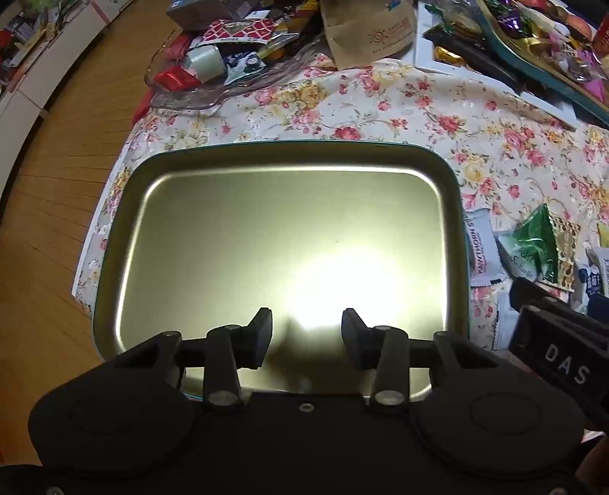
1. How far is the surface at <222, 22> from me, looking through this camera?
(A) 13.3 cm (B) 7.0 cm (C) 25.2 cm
(C) 25.2 cm
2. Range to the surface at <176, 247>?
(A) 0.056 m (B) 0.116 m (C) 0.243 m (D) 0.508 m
(C) 0.243 m
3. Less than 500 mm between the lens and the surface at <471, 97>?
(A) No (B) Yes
(B) Yes
